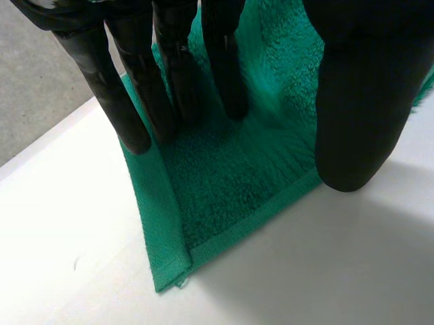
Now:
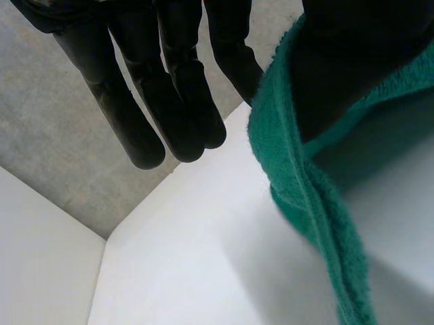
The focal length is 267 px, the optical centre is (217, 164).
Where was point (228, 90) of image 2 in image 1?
[69, 81]
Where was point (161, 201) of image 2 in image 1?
out of view
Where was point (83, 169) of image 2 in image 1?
out of view
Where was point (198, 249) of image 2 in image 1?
out of view
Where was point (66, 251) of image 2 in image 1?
out of view
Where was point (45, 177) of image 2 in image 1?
out of view
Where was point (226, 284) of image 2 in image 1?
out of view
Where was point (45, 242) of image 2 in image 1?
out of view
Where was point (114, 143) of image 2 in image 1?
out of view
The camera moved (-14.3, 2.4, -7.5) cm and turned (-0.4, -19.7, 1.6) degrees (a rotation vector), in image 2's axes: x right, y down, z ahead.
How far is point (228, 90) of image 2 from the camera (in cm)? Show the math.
In image 1: (69, 81)
Lens distortion: small
With the camera's turn undone = (69, 81) rotated by (0.4, 19.7, -1.6) degrees = (171, 91)
Shift in x = 171 - 228 = -57 px
Pixels from centre = 171 - 217 = -46 px
Depth = (focal length * move right - pixels from centre * move ahead) / shift = (267 * (-14.3) - (-46) * (-7.5)) / (-57) = (-3818.1 - 345) / (-57) = -4163.1 / (-57) = 73.0 cm
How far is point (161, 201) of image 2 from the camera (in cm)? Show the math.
In image 1: out of view, so can't triangulate
Depth by eye ≈ 61.7 cm
